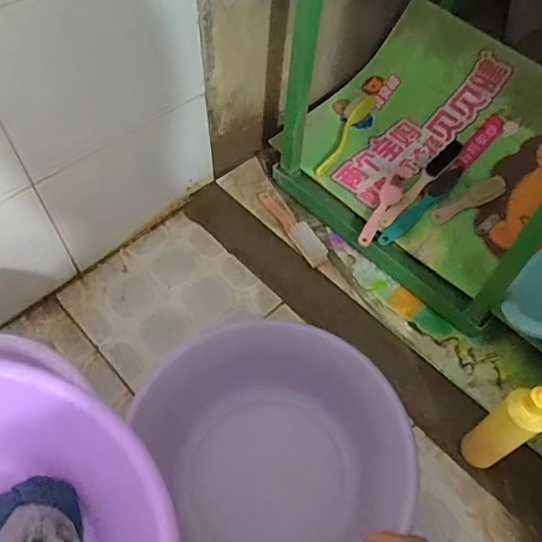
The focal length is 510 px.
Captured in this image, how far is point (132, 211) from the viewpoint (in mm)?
940

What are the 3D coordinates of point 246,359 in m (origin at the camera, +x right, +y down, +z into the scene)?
(-0.035, 0.128, 0.733)

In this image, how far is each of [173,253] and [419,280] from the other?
0.451 meters

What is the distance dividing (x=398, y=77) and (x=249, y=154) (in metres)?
0.348

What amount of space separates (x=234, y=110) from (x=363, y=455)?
650 mm

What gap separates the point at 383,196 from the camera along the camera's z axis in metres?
0.930

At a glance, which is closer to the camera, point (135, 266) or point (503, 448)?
point (503, 448)

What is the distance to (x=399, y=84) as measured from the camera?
1.064 metres

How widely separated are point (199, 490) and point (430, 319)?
466mm

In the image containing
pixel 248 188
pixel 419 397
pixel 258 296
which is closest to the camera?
pixel 419 397

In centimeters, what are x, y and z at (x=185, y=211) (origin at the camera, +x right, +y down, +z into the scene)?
(-17.3, -12.1, 103.2)

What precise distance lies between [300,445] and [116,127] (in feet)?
1.827

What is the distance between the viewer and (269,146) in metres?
1.047

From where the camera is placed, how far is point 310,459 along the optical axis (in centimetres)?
72.0

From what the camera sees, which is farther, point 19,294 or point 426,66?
point 426,66

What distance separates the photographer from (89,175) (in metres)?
0.817

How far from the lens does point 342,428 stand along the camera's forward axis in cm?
70.5

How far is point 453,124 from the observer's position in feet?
3.347

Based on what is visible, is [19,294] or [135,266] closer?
[19,294]

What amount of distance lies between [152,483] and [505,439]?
1.414ft

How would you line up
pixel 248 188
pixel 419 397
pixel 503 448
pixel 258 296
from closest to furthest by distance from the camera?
pixel 503 448, pixel 419 397, pixel 258 296, pixel 248 188

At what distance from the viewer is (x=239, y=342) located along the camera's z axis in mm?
732

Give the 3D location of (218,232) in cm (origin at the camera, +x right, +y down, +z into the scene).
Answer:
(-10.2, -7.5, 99.5)
